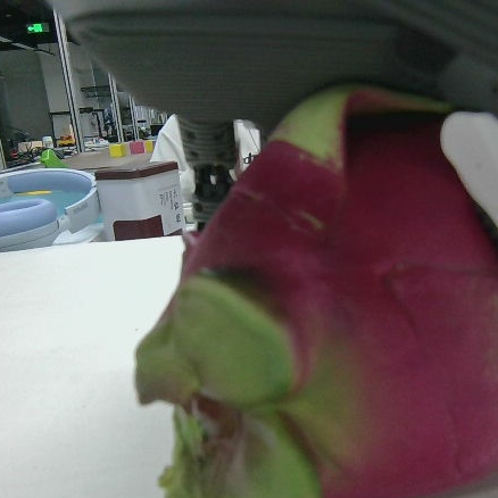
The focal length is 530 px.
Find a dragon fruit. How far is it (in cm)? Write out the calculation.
Position in the image: (350, 355)
Edges: (175, 405), (489, 237)
Span in pixels = sqrt((489 - 175)^2 + (405 - 237)^2) = 356 px
Physical span: about 7.9 cm
Distance from the camera = focal length * physical span / span in pixels = 530 * 7.9 / 356 = 11.8 cm
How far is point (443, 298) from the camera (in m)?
0.11
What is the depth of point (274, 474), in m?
0.12
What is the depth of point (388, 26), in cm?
7.7
